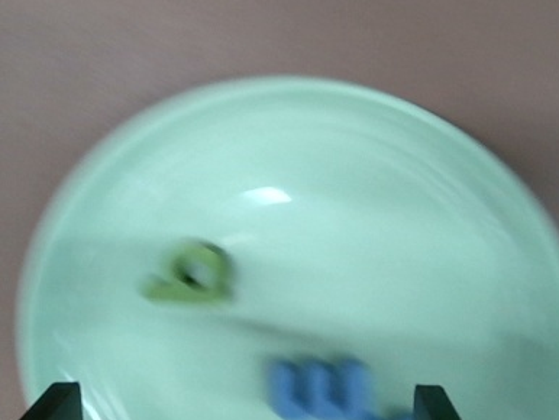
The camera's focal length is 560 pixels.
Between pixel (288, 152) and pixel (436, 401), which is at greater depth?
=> pixel (288, 152)
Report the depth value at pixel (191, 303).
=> 21.7 centimeters
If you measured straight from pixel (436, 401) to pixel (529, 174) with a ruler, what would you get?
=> 10.3 centimeters
